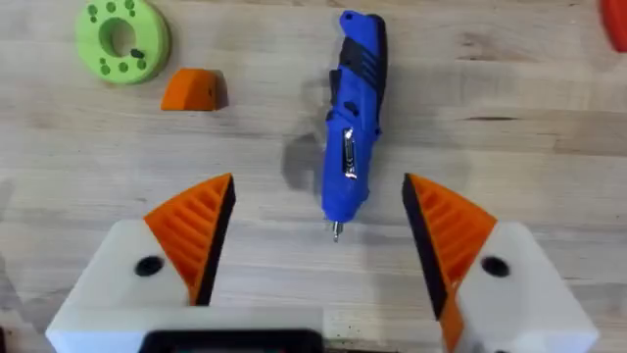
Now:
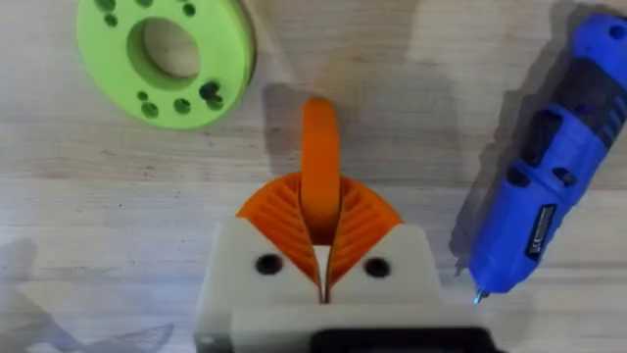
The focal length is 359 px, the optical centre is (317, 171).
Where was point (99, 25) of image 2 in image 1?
[87, 22]
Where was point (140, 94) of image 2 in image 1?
[101, 59]
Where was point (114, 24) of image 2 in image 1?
[94, 21]
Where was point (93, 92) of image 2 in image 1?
[79, 68]
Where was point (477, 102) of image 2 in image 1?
[305, 76]
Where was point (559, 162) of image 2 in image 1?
[346, 98]
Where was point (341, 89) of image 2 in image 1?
[220, 67]
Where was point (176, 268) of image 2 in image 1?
[109, 212]
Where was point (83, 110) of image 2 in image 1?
[71, 79]
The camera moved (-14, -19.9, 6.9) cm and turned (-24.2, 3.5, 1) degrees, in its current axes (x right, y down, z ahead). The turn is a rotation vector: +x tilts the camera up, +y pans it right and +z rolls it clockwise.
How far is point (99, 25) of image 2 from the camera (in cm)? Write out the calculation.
Match in image 1: (87, 22)
Lens distortion: small
Without the rotation = (87, 22) rotated by (24.2, -3.5, -1) degrees = (-42, -221)
Parallax in y = -221 − 25 = -246 px
Pixels from centre = -221 − 171 = -392 px
Depth = (focal length × move down − pixels from centre × move ahead) / parallax = (359 × (-19.9) − (-392) × 6.9) / (-246) = (-7144.1 − (-2704.8)) / (-246) = -4439.3 / (-246) = 18.0 cm
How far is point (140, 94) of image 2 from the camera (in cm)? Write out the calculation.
Match in image 1: (101, 59)
Lens distortion: small
Without the rotation = (101, 59) rotated by (24.2, -3.5, -1) degrees = (-2, -153)
Parallax in y = -153 − 94 = -247 px
Pixels from centre = -153 − 171 = -324 px
Depth = (focal length × move down − pixels from centre × move ahead) / parallax = (359 × (-19.9) − (-324) × 6.9) / (-247) = (-7144.1 − (-2235.6)) / (-247) = -4908.5 / (-247) = 19.9 cm
